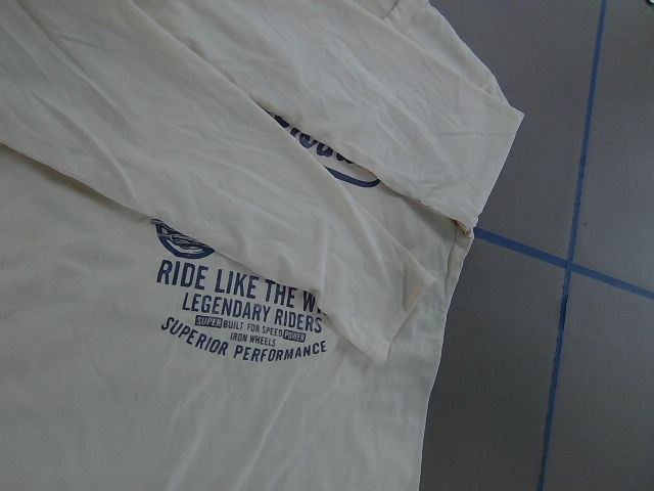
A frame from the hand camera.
range to the surface at (465, 262) (m)	0.478
less depth (the surface at (494, 184) vs the surface at (42, 60))	surface at (42, 60)
spatial distance the surface at (166, 312) to the surface at (465, 262) (m)	0.293
the surface at (318, 443) range from camera (m)	0.384
